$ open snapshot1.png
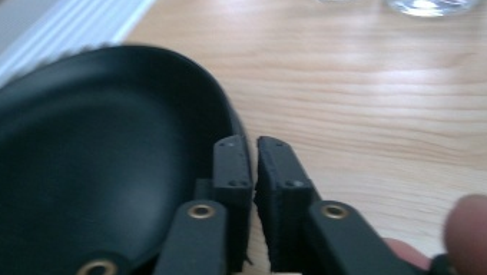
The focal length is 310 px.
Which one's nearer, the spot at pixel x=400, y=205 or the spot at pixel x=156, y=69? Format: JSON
{"result": "spot at pixel x=400, y=205"}
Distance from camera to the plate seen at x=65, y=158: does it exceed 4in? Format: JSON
{"result": true}
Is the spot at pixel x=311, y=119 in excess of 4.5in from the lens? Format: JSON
{"result": true}
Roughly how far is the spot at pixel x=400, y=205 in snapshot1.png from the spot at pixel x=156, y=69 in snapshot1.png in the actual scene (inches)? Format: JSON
{"result_in": 6.0}
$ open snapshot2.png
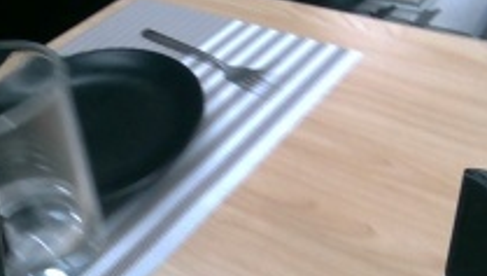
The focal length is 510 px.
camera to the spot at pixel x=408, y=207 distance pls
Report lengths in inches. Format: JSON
{"result_in": 13.5}
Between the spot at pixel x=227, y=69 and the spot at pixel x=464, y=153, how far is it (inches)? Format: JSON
{"result_in": 8.6}
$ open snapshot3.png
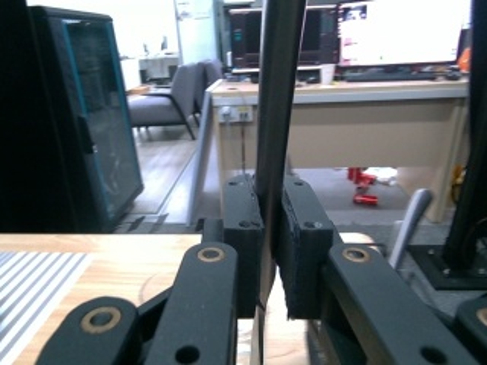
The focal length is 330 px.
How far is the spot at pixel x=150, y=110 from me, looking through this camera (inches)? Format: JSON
{"result_in": 128.8}
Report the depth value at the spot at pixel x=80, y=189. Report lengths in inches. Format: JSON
{"result_in": 61.2}
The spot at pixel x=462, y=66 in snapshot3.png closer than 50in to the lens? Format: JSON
{"result": false}
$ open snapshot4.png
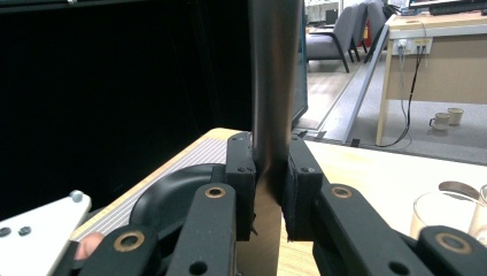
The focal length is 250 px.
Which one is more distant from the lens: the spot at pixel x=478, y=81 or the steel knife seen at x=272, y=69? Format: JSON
{"result": "spot at pixel x=478, y=81"}
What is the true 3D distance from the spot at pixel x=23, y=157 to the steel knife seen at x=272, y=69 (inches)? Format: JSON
{"result_in": 45.5}
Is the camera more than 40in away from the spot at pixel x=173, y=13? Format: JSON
{"result": true}
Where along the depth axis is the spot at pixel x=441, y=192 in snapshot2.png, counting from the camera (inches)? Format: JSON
{"result_in": 13.8}
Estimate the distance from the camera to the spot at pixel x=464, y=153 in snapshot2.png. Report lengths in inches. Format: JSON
{"result_in": 14.8}
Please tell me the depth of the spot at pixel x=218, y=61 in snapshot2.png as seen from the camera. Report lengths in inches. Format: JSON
{"result_in": 19.6}
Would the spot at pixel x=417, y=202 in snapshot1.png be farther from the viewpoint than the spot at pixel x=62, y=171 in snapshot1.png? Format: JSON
{"result": false}
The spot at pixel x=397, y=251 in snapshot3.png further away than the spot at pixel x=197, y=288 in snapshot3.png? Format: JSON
{"result": true}
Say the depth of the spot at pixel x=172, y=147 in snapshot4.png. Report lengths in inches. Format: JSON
{"result_in": 59.6}
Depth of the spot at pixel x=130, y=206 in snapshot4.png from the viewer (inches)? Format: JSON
{"result_in": 18.6}
